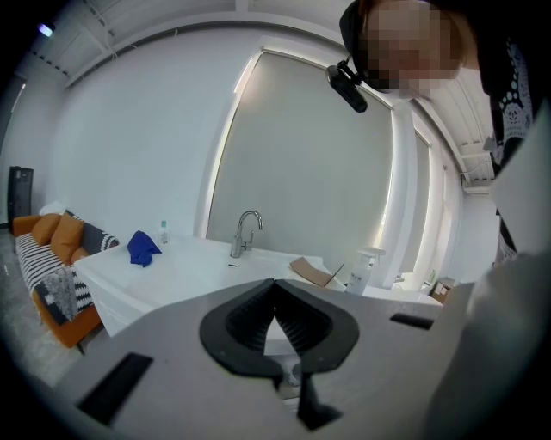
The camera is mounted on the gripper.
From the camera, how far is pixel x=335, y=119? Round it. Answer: 91 cm
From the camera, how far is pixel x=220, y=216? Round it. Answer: 85 cm
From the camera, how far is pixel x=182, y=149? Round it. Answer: 62 cm
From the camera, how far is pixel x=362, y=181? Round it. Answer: 101 cm
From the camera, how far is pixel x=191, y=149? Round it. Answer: 62 cm
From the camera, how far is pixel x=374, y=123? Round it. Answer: 98 cm
